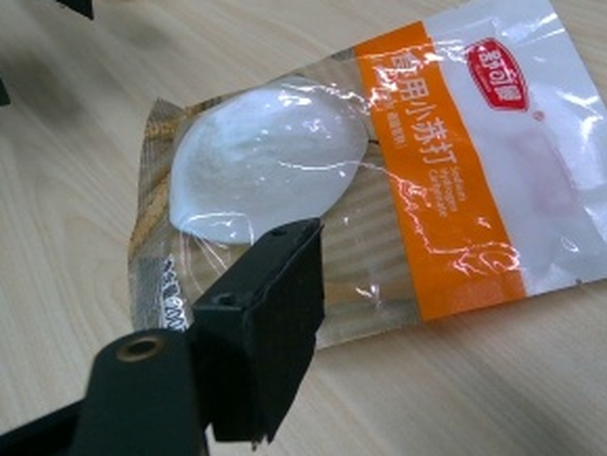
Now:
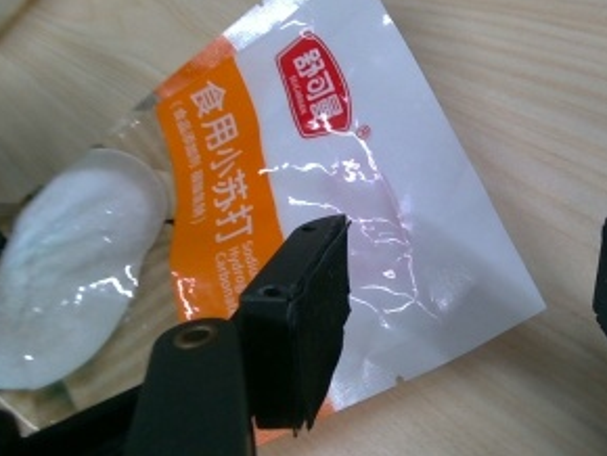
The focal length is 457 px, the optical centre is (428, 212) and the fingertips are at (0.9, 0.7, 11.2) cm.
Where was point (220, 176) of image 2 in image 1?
[418, 119]
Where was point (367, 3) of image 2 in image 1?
[546, 24]
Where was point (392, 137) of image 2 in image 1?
[563, 122]
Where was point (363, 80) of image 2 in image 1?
[539, 80]
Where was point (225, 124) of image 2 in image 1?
[417, 84]
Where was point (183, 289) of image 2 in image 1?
[402, 188]
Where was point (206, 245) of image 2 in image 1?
[416, 163]
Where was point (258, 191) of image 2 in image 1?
[456, 135]
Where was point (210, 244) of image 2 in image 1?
[419, 163]
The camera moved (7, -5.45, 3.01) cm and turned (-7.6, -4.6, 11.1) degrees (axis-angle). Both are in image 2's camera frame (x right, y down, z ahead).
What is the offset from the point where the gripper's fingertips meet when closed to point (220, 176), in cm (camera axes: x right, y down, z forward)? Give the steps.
In image 1: (418, 119)
Lens distortion: small
Without the rotation = (418, 119) rotated by (7.6, 4.6, -11.1) degrees = (430, 54)
Shift in x = 430 - 220 = 210 px
Pixels from centre = 430 - 428 = 2 px
Depth = (focal length * move right - pixels from centre * move ahead) / shift = (457 * 7 - 2 * 3.01) / 210 = (3199 - 6.02) / 210 = 3192.98 / 210 = 15.2 cm
Right of the camera = (x - centre x) * depth / focal length = (220 - 428) * 15.2 / 457 = -6.9 cm
Down from the camera = (y - centre y) * depth / focal length = (176 - 212) * 15.2 / 457 = -1.2 cm
From the fingertips = (right, down, depth) - fingertips = (-6.9, -1.2, 15.2) - (0.9, 0.7, 11.2) = (-7.8, -1.9, 4.0) cm
Is that point where the fingertips would close? no
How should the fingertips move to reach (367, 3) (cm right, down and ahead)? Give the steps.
In image 1: (546, 24)
Lens distortion: small
Without the rotation = (546, 24) rotated by (7.6, 4.6, -11.1) degrees = (547, -82)
Shift in x = 547 - 367 = 180 px
Pixels from centre = 547 - 428 = 119 px
Depth = (focal length * move right - pixels from centre * move ahead) / shift = (457 * 7 - 119 * 3.01) / 180 = (3199 - 358.19) / 180 = 2840.81 / 180 = 15.8 cm
Right of the camera = (x - centre x) * depth / focal length = (367 - 428) * 15.8 / 457 = -2.1 cm
Down from the camera = (y - centre y) * depth / focal length = (3 - 212) * 15.8 / 457 = -7.2 cm
From the fingertips = (right, down, depth) - fingertips = (-2.1, -7.2, 15.8) - (0.9, 0.7, 11.2) = (-3.0, -7.9, 4.6) cm
Is that point where the fingertips would close? no
